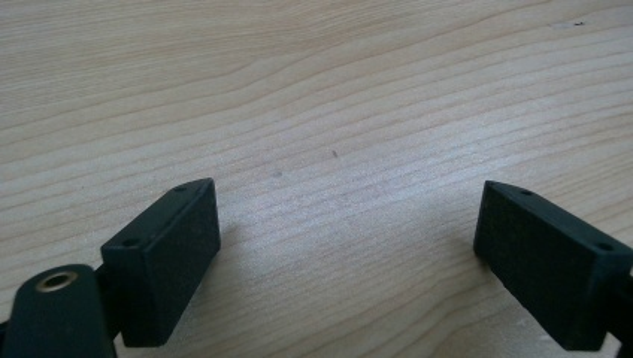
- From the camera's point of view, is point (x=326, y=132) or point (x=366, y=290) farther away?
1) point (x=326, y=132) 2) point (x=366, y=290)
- 1
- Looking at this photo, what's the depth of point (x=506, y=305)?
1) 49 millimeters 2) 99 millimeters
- 2
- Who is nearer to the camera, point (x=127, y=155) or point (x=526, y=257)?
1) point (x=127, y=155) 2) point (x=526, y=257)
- 2
